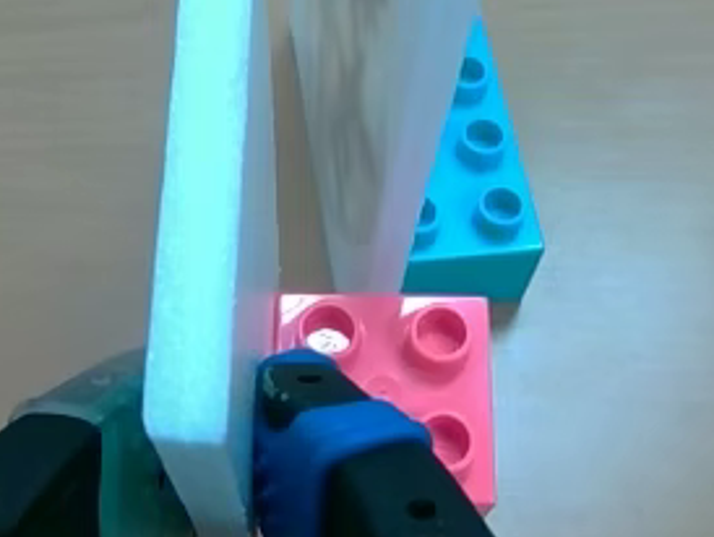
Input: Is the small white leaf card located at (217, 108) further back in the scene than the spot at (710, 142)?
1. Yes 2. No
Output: 2
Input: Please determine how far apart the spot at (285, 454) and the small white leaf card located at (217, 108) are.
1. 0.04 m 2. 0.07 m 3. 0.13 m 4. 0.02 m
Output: 1
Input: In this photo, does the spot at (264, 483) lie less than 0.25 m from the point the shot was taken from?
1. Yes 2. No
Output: 1
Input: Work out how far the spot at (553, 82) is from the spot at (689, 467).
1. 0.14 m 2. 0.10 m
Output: 2
